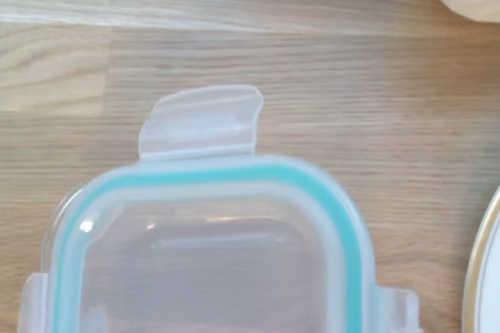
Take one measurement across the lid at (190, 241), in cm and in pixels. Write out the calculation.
Physical span ~ 16.3 cm
Endpoints: (45, 241), (369, 241)
Apparent span = 369 - 45 = 324 px
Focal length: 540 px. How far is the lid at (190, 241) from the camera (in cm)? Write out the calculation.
Distance from the camera = focal length * physical span / apparent span = 540 * 16.3 / 324 = 27.2 cm
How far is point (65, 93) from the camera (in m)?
0.29
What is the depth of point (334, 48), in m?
0.29
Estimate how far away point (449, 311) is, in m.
0.26
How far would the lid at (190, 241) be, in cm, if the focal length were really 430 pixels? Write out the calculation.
Distance from the camera = focal length * physical span / apparent span = 430 * 16.3 / 324 = 21.6 cm
